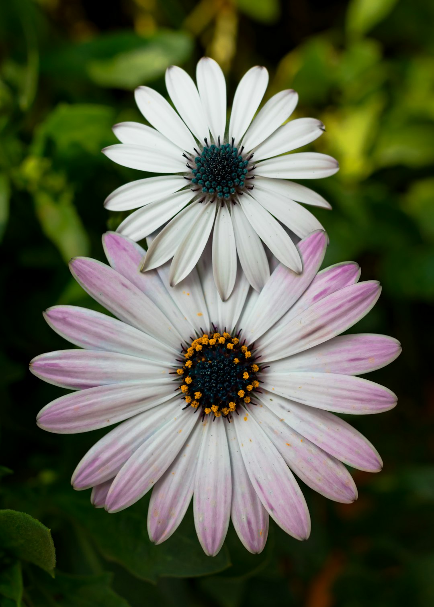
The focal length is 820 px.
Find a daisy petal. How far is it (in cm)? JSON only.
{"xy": [102, 405], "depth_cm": 14.4}
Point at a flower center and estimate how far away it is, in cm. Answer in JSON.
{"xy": [218, 374], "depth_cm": 15.2}
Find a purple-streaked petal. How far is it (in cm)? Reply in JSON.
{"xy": [212, 486], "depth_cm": 14.4}
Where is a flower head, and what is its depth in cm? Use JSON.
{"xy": [219, 392], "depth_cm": 15.1}
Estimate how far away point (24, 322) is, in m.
0.209
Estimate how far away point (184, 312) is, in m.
0.151
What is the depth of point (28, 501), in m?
0.179
